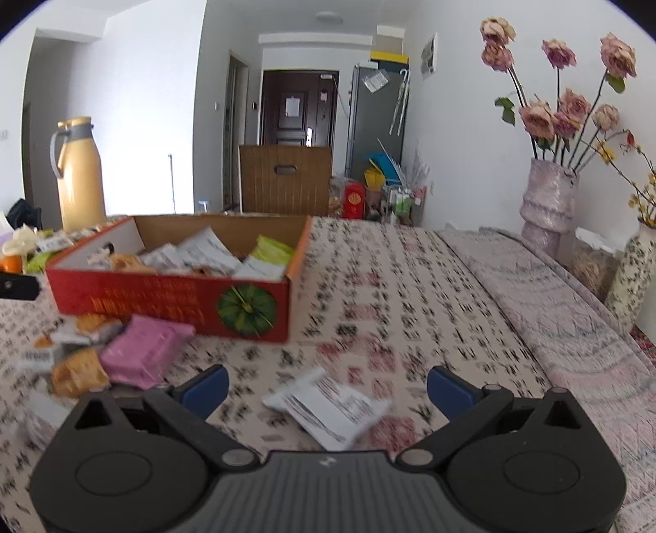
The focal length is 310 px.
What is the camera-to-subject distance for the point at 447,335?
327 mm

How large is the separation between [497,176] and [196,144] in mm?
2635

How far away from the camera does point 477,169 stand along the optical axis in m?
1.162

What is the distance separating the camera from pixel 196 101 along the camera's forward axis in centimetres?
223.4

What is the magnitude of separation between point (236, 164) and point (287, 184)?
3.039m

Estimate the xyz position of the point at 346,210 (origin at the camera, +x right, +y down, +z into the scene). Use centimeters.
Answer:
(11.3, -56.2, 195.5)

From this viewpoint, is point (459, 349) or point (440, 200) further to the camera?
point (440, 200)

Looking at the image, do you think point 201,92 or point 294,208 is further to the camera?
point 201,92

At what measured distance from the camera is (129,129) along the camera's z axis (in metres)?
2.249

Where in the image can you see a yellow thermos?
(78, 176)

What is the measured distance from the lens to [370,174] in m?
2.565

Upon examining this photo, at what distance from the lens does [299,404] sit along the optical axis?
215mm

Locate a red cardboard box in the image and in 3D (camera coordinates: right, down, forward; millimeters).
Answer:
[163, 297], at (-162, 1, 269)

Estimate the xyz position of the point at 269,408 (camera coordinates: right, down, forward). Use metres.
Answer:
(-0.046, 0.087, 0.223)

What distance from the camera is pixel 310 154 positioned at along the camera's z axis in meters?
1.211

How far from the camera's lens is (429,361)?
0.286 meters

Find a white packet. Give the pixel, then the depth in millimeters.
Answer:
[328,405], 216 millimeters

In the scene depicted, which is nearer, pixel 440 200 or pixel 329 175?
pixel 329 175

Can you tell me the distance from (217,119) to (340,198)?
6.687 ft

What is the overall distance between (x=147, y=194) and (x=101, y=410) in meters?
3.277

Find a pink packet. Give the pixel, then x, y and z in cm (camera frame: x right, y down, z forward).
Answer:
[143,352], at (-16.2, 4.9, 22.9)
